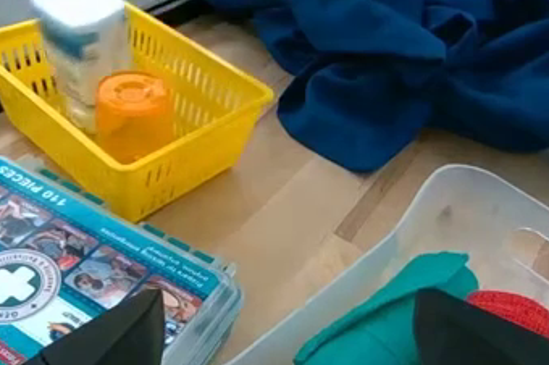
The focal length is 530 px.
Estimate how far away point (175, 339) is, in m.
0.190
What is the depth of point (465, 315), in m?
0.089
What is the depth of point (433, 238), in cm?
31.4
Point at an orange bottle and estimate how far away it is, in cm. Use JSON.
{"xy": [134, 100], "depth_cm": 25.8}
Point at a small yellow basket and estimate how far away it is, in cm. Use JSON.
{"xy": [220, 99], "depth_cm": 33.1}
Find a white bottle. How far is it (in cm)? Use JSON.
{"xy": [81, 12], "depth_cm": 28.2}
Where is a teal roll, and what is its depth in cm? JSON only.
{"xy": [357, 362], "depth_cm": 20.3}
